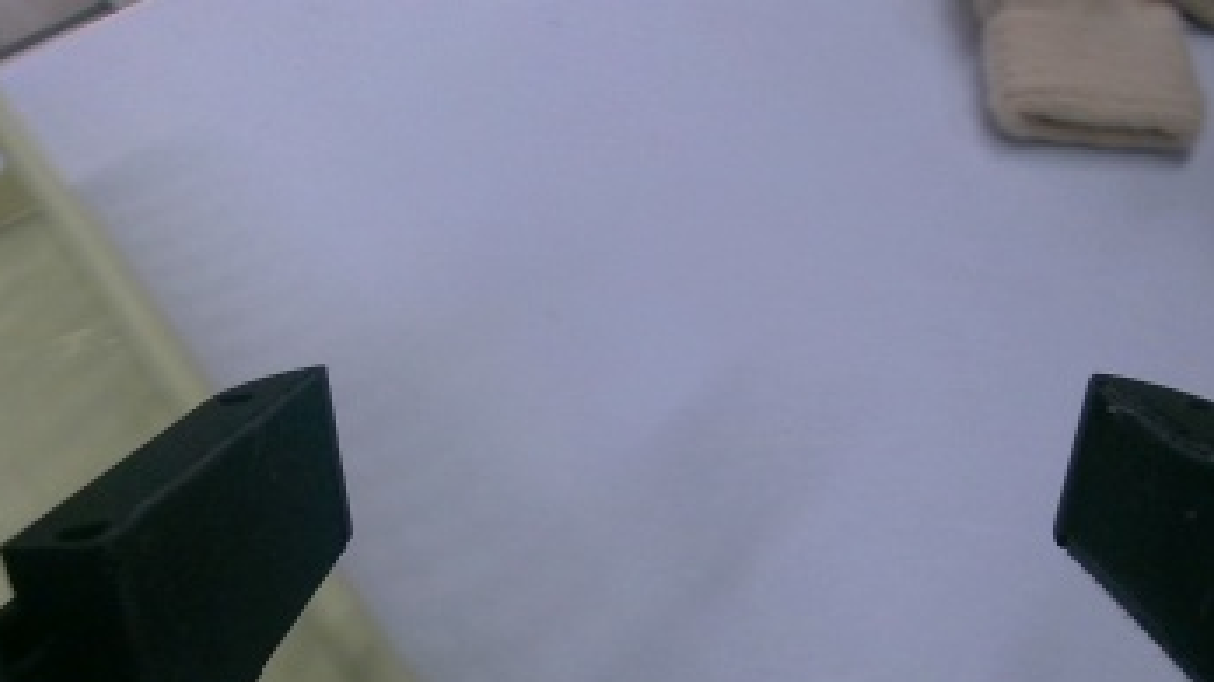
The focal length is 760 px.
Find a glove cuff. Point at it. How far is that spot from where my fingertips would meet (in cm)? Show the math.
Where the fingertips would meet: at (722, 433), depth ≈ 11.2 cm
Glove cuff: at (1089, 78), depth ≈ 26.4 cm
Forward = object depth − fingertip depth = 26.4 − 11.2 = 15.2 cm
Right of the fingertips ≈ 14.3 cm
Down from the fingertips ≈ -12.2 cm
Straight-line distance = √(forward² + right² + down²) = √(15.2² + 14.3² + (-12.2)²) = 24.2 cm
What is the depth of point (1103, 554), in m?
0.081
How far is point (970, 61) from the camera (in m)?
0.299
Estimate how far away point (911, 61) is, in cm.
29.9
